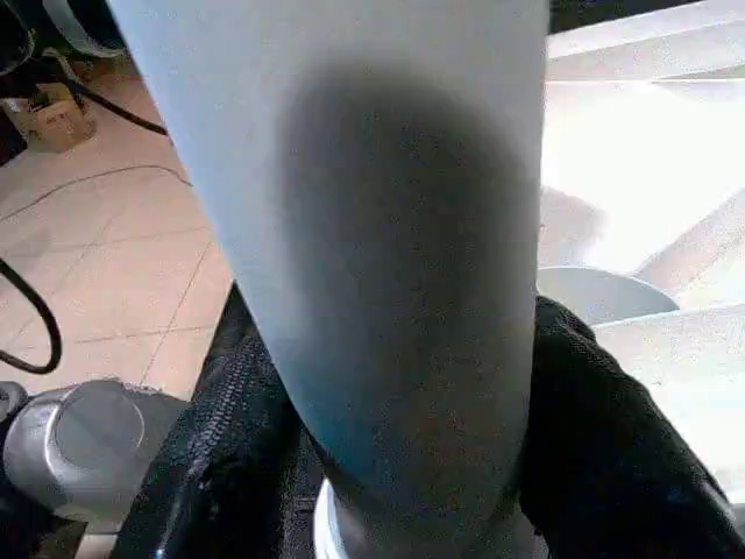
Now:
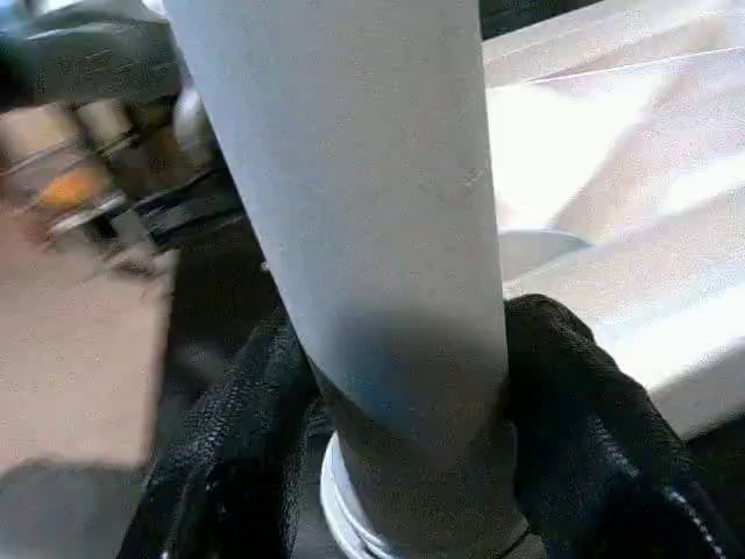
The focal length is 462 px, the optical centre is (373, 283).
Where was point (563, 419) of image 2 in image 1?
on the gripper
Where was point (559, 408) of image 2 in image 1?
on the gripper
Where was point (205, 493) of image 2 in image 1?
on the gripper
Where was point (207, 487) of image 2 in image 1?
on the gripper
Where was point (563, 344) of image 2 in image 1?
on the gripper
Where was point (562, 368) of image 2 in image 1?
on the gripper
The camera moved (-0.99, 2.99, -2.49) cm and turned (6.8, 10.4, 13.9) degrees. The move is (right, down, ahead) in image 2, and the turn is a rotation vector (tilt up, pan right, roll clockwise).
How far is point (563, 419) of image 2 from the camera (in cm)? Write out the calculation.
Match in image 1: it moves with the camera, so can't triangulate
Depth: about 7.2 cm
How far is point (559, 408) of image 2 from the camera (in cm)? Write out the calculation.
Match in image 1: it moves with the camera, so can't triangulate
Depth: about 7.3 cm
